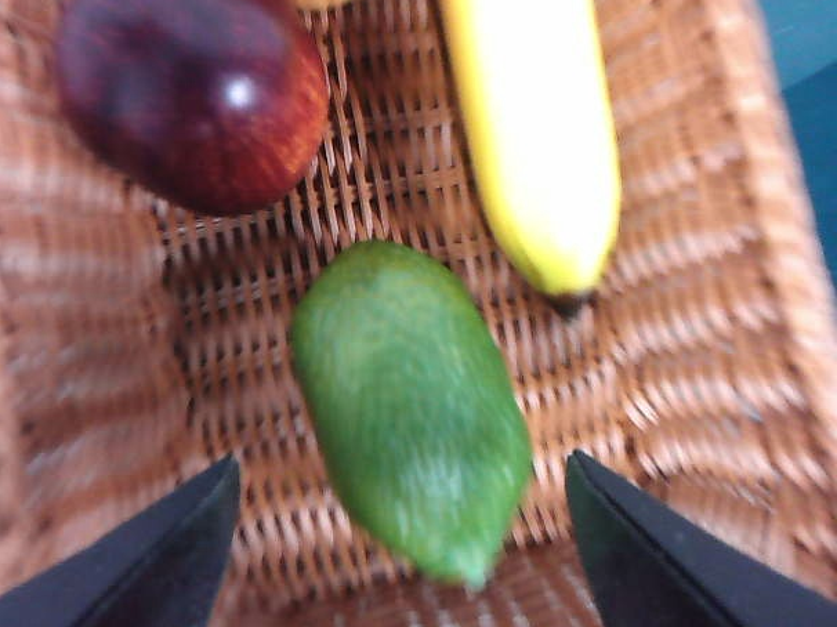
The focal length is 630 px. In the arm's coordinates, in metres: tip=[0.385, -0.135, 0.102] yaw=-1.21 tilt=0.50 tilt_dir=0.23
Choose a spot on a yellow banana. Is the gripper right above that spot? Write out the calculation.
Yellow banana: pixel (525, 47)
Spot straight below the gripper: (405, 465)
Gap right in the picture: about 0.033 m
Gap up in the picture: about 0.107 m
Picture right, in the arm's axes = (cos(yaw), sin(yaw)) = (cos(-1.21), sin(-1.21)) = (0.353, -0.936)
Picture up, in the arm's axes = (-sin(yaw), cos(yaw)) = (0.936, 0.353)
Move = gap right * picture right + gap up * picture up = 0.033 * (0.353, -0.936) + 0.107 * (0.936, 0.353) = (0.112, 0.007) m
New position = tip + move = (0.385, -0.135) + (0.112, 0.007) = (0.497, -0.128) m
Distance to move = sqrt(0.112^2 + 0.007^2) = 0.112 m
Lined up (within 0.02 m)? 0.112 >= 0.02, so no
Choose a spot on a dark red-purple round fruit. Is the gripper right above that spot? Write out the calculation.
Dark red-purple round fruit: pixel (194, 89)
Spot straight below the gripper: (405, 465)
Gap right in the picture: about -0.047 m
Gap up in the picture: about 0.082 m
Picture right, in the arm's axes = (cos(yaw), sin(yaw)) = (cos(-1.21), sin(-1.21)) = (0.353, -0.936)
Picture up, in the arm's axes = (-sin(yaw), cos(yaw)) = (0.936, 0.353)
Move = gap right * picture right + gap up * picture up = -0.047 * (0.353, -0.936) + 0.082 * (0.936, 0.353) = (0.060, 0.073) m
New position = tip + move = (0.385, -0.135) + (0.060, 0.073) = (0.445, -0.062) m
Distance to move = sqrt(0.060^2 + 0.073^2) = 0.094 m
Lined up (within 0.02 m)? 0.094 >= 0.02, so no
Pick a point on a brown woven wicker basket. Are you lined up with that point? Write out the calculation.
Brown woven wicker basket: pixel (123, 319)
Spot straight below the gripper: (405, 465)
Gap right in the picture: about -0.076 m
Gap up in the picture: about 0.037 m
Picture right, in the arm's axes = (cos(yaw), sin(yaw)) = (cos(-1.21), sin(-1.21)) = (0.353, -0.936)
Picture up, in the arm's axes = (-sin(yaw), cos(yaw)) = (0.936, 0.353)
Move = gap right * picture right + gap up * picture up = -0.076 * (0.353, -0.936) + 0.037 * (0.936, 0.353) = (0.008, 0.084) m
New position = tip + move = (0.385, -0.135) + (0.008, 0.084) = (0.393, -0.051) m
Distance to move = sqrt(0.008^2 + 0.084^2) = 0.084 m
Lined up (within 0.02 m)? 0.084 >= 0.02, so no
